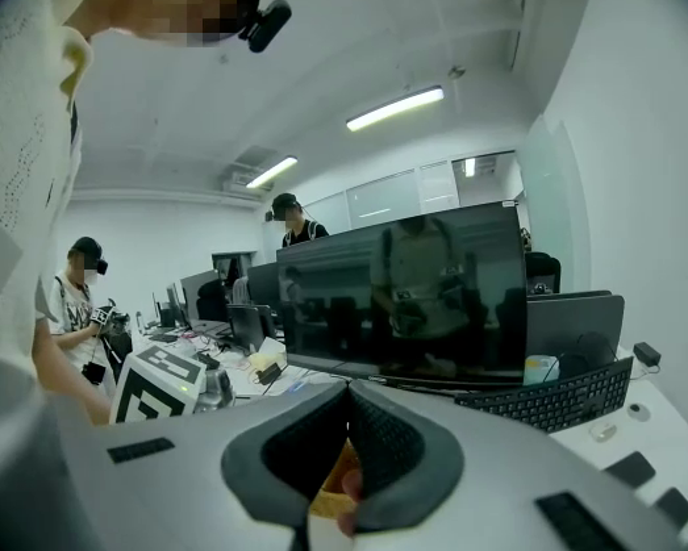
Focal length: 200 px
**Determine whether the surface at column 322, row 145 is positioned at a distance of less than 7m from the camera.**
yes

**So how far is the surface at column 342, row 109 from the surface at column 375, row 150, in meters? Just the number.**
0.83

**I'd like the distance from the camera to the surface at column 342, row 109. Use meters. Just the number.**
2.54

**Determine whether the surface at column 396, row 168 or the surface at column 338, row 230 is closer to the camera.**
surface at column 396, row 168

**In this photo, does the surface at column 375, row 150 lie less than 1.7m from the point the shot was taken from?**
no

**How far is it from the surface at column 207, row 209 over to the surface at column 338, row 230, in meters? Just the number.**
2.83

**How far does the camera sit from the surface at column 207, row 209, in meters? Just the number.**
3.59

**the depth at the surface at column 450, row 119, in meters? Just the number.**
2.06

